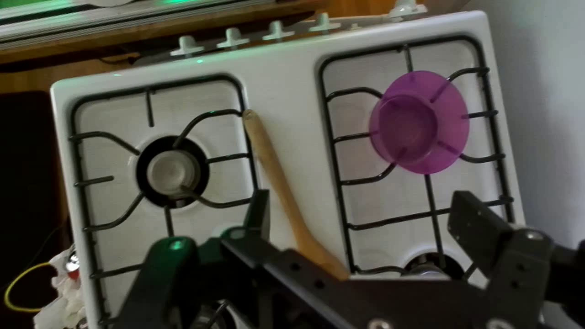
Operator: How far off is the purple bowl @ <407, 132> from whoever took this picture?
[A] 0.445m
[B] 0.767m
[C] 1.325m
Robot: A
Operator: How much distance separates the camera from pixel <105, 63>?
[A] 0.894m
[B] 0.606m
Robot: B
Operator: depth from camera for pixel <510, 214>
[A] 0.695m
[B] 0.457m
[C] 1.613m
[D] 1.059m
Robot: B
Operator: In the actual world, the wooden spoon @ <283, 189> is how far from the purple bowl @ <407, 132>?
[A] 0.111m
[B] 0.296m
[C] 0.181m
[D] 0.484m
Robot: C
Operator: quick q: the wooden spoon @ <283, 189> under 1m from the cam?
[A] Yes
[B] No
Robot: A
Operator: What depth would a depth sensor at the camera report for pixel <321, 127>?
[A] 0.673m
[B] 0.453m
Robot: B
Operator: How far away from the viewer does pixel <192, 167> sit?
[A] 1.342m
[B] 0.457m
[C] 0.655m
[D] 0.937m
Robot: B
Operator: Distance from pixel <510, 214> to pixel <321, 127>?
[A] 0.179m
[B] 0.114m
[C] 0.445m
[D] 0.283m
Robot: D
